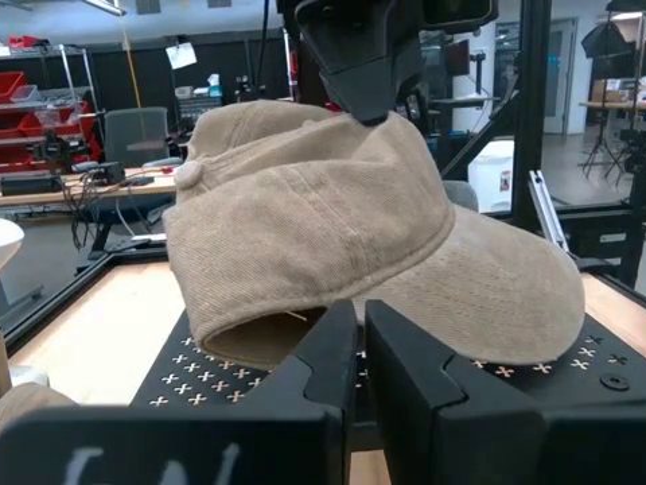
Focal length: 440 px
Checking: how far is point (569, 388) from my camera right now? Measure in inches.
6.6 in.
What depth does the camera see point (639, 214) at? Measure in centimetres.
77.8 cm.
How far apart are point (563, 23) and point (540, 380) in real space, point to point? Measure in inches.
204.0 in.
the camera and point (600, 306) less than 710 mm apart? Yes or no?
Yes.
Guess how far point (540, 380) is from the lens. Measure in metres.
0.174 m.
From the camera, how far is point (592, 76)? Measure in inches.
168.4 in.
